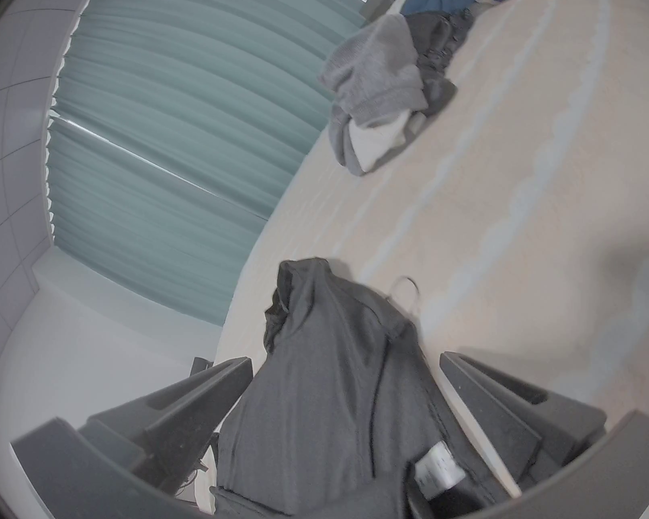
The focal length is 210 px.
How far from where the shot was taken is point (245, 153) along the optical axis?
1.281 metres

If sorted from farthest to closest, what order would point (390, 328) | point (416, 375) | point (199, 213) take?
1. point (199, 213)
2. point (390, 328)
3. point (416, 375)

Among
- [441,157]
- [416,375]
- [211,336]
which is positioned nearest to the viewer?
[416,375]

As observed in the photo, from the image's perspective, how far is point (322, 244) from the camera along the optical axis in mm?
310

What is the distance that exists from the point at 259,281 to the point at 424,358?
2.019 feet

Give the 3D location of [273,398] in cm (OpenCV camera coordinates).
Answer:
(-6.9, 18.2, 24.1)

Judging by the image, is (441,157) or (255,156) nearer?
(441,157)

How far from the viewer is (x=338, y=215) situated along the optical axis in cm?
30.1

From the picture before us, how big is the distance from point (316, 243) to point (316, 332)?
158 millimetres

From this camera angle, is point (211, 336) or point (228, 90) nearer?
point (228, 90)

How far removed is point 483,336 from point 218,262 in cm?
203.6

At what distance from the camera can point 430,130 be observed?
0.181 meters

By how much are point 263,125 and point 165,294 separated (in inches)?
77.85

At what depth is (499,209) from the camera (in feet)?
0.315

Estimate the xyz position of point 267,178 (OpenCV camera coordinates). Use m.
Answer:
(-0.408, -0.571, 1.404)

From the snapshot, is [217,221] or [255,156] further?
[217,221]

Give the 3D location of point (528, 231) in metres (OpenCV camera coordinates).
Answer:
(0.105, -0.014, 0.077)

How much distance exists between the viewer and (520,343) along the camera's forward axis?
66 mm

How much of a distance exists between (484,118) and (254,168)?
147.2 cm

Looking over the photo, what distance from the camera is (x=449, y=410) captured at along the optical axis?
79mm

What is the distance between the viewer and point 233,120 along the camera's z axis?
44.83 inches

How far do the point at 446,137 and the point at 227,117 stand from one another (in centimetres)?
146.1

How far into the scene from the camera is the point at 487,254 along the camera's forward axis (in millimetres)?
96
